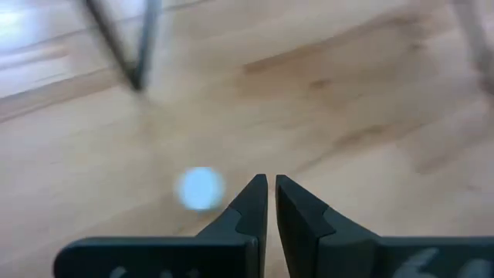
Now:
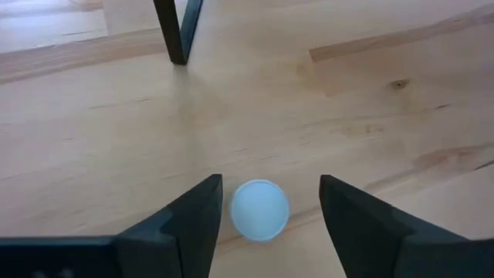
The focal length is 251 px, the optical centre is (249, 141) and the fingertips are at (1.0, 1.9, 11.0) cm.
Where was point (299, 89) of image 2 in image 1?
[237, 99]
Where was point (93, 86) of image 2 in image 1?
[67, 118]
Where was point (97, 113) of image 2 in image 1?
[74, 139]
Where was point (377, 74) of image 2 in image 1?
[300, 78]
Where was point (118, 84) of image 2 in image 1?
[88, 114]
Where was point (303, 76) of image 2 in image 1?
[240, 88]
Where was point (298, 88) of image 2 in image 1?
[236, 98]
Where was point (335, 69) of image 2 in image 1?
[265, 79]
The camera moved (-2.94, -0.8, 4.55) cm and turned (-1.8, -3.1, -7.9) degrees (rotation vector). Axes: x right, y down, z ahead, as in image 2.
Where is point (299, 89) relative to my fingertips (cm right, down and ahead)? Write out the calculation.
In image 1: (237, 99)
Lens distortion: small
With the camera's turn undone = (237, 99) rotated by (1.8, 3.1, 7.9) degrees = (257, 91)
Shift in x = 257 - 299 = -42 px
Pixels from centre = 257 - 249 = 8 px
Depth = (focal length * move right - pixels from centre * move ahead) / shift = (251 * (-2.94) - 8 * 4.55) / (-42) = (-737.94 - 36.4) / (-42) = -774.34 / (-42) = 18.4 cm
Right of the camera = (x - centre x) * depth / focal length = (299 - 249) * 18.4 / 251 = 3.7 cm
Down from the camera = (y - centre y) * depth / focal length = (89 - 141) * 18.4 / 251 = -3.8 cm
From the fingertips = (right, down, depth) - fingertips = (3.7, -3.8, 18.4) - (1.0, 1.9, 11.0) = (2.7, -5.7, 7.4) cm
Between the fingers? no
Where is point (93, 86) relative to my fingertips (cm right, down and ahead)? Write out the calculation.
In image 1: (67, 118)
Lens distortion: small
With the camera's turn undone = (67, 118) rotated by (1.8, 3.1, 7.9) degrees = (91, 88)
Shift in x = 91 - 93 = -2 px, too small to triangulate
Estimated depth: about 16.6 cm
Right of the camera: about -10.5 cm
Down from the camera: about -3.6 cm
From the fingertips = (right, down, depth) - fingertips = (-10.5, -3.6, 16.6) - (1.0, 1.9, 11.0) = (-11.5, -5.5, 5.6) cm
Between the fingers? no
